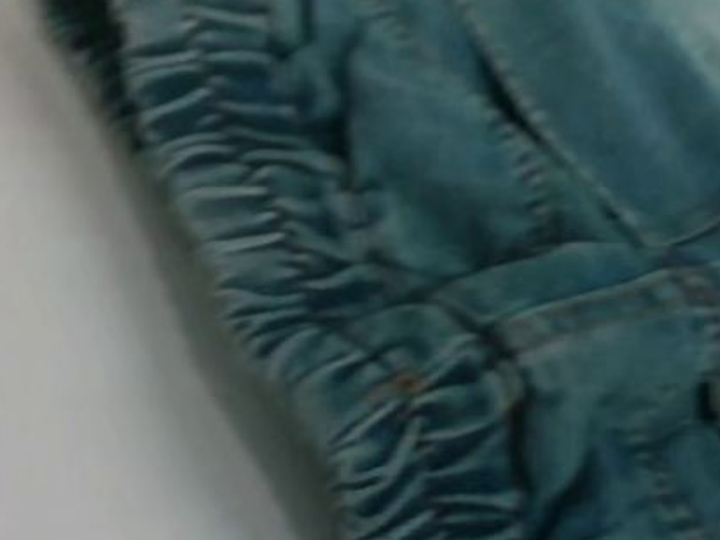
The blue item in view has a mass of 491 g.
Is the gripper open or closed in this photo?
This cannot be determined, as no part of the gripper is visible in the photo.

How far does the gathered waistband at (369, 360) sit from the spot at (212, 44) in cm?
8.1cm

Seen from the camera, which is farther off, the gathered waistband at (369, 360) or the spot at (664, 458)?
the spot at (664, 458)

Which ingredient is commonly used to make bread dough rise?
Yeast

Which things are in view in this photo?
A blue denim garment and a pale surface.

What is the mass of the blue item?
491 g

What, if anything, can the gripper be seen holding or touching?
The gripper cannot be seen holding or touching anything, because its fingers are not in view.

